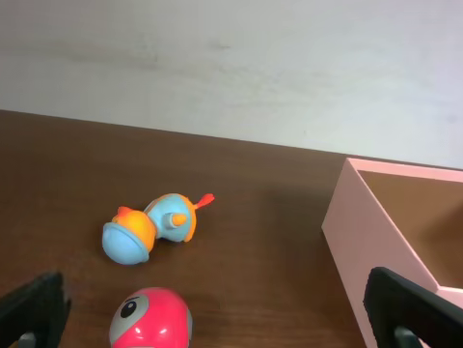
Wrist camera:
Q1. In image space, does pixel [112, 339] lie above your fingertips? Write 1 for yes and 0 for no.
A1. 0

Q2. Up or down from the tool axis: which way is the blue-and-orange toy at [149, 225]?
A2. down

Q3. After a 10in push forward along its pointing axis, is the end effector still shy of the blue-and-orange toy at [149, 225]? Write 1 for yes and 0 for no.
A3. 0

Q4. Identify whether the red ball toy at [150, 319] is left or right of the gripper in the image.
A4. left

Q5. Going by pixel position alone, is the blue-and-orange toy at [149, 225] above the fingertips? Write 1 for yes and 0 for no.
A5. 1

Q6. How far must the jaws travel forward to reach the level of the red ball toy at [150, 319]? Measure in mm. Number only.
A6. 76

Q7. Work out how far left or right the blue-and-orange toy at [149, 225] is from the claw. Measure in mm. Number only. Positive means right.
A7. -70

